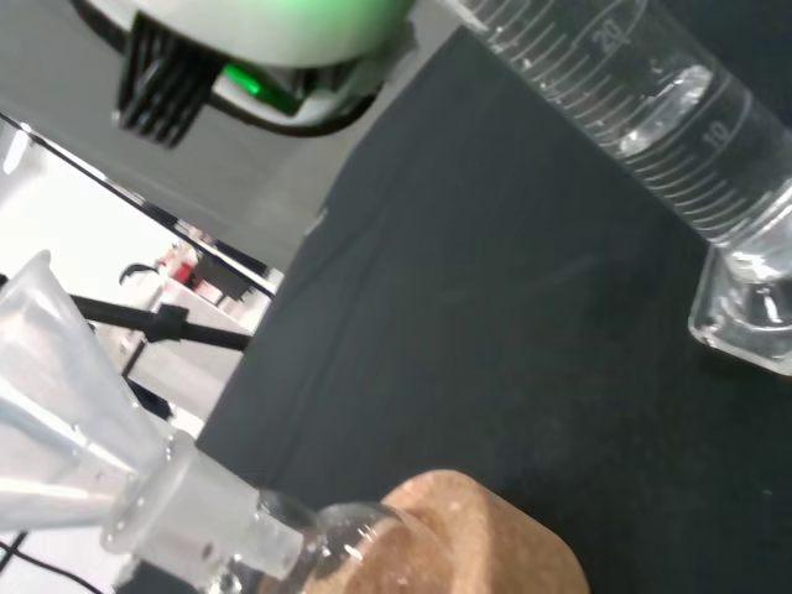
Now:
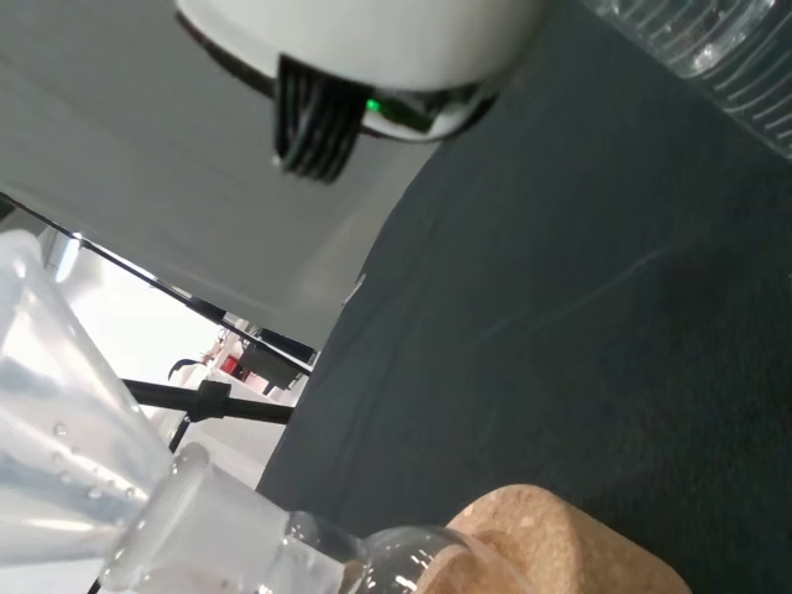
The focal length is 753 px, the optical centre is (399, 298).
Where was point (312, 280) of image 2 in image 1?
[271, 198]
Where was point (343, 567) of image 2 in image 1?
[302, 537]
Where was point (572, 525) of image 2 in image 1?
[489, 515]
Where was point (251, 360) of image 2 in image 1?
[205, 270]
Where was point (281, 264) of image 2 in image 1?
[241, 179]
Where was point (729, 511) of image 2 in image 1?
[618, 506]
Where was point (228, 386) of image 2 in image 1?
[186, 311]
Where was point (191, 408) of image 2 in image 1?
[148, 330]
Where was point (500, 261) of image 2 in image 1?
[457, 230]
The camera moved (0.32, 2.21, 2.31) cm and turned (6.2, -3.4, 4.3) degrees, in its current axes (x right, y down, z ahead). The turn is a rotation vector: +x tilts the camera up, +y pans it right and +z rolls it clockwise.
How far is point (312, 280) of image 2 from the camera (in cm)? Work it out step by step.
Same point in image 1: (271, 198)
Lens distortion: small
With the camera's turn undone = (271, 198) rotated by (-6.2, 3.4, -4.3) degrees = (313, 289)
Shift in y = 289 - 280 = 9 px, too small to triangulate
Depth ≈ 201.0 cm
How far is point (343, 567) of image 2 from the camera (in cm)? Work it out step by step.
Same point in image 1: (302, 537)
Lens distortion: small
With the camera's turn undone = (302, 537) rotated by (-6.2, 3.4, -4.3) degrees = (366, 634)
Shift in y = 634 - 567 = 67 px
Pixels from centre = 634 - 298 = 336 px
Depth = (focal length · move down - pixels from centre · move ahead) / shift = (753 · 2.21 - 336 · 2.31) / 67 = (1664.13 - 776.16) / 67 = 887.97 / 67 = 13.3 cm
